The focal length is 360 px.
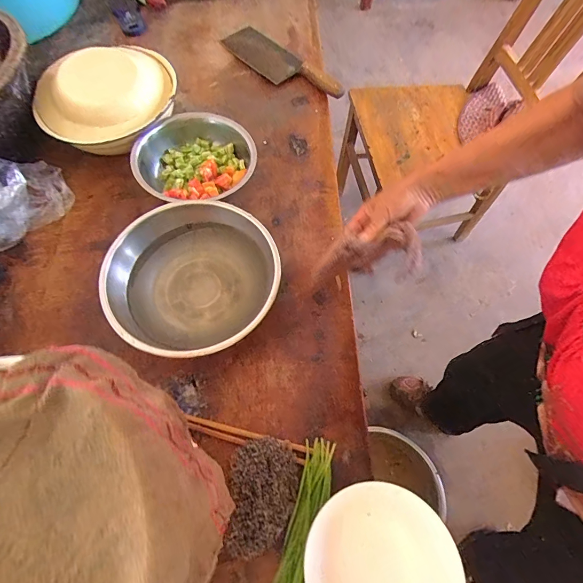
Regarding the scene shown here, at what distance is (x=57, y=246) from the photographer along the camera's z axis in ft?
1.95

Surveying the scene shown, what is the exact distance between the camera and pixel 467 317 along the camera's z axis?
118.1 centimetres

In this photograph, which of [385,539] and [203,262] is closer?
[385,539]

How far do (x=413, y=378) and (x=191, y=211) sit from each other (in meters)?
0.85

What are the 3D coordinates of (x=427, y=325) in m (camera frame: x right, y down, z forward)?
(0.447, 0.113, 1.178)

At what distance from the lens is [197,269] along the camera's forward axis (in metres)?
0.56

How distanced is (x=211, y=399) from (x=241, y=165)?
1.276 feet

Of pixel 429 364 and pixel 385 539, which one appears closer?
pixel 385 539

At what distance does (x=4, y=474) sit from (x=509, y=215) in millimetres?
1425

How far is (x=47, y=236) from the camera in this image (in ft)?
1.98

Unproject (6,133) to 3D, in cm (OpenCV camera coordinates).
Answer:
(-49.7, -27.5, 62.6)

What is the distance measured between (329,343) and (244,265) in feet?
0.57

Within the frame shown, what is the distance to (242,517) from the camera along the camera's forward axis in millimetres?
417

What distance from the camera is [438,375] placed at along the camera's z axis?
108.9cm

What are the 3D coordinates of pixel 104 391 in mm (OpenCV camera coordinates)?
(-129, 69, 247)

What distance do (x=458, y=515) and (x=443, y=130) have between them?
1.04 m

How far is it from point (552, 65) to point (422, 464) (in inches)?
39.08

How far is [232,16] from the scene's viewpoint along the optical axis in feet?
2.54

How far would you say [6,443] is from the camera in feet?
0.83

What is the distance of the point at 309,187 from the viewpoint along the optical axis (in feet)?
2.07

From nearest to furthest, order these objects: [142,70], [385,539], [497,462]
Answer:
1. [385,539]
2. [142,70]
3. [497,462]

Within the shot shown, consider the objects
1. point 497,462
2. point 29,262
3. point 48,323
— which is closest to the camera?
point 48,323

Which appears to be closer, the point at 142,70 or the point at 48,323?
the point at 48,323
